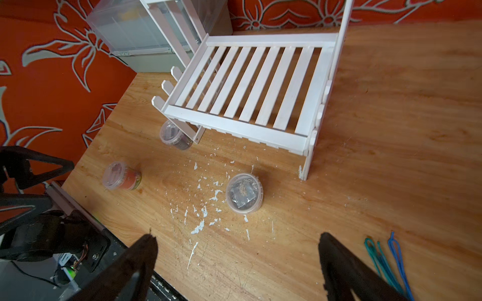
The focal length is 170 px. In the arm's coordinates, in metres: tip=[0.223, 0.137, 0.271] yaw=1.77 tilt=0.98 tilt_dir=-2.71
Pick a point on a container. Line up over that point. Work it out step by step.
Container: at (121, 177)
Going straight down, the gripper lands at: (280, 242)
Gap right in the image ≈ -0.371 m
Gap up in the image ≈ 0.130 m
Image right, in the arm's axes = (cos(yaw), sin(yaw)) = (cos(1.77), sin(1.77)) = (-0.198, 0.980)
Image up, in the arm's axes = (-sin(yaw), cos(yaw)) = (-0.980, -0.198)
Move = gap right · image right + gap up · image up = -0.371 · (-0.198, 0.980) + 0.130 · (-0.980, -0.198) = (-0.054, -0.389) m
New position = tip + move = (0.223, 0.137) + (-0.054, -0.389) = (0.169, -0.252) m
Length of the move = √((-0.054)² + (-0.389)²) = 0.393 m
Lined up already (within 0.02 m)? 0.393 ≥ 0.02, so no
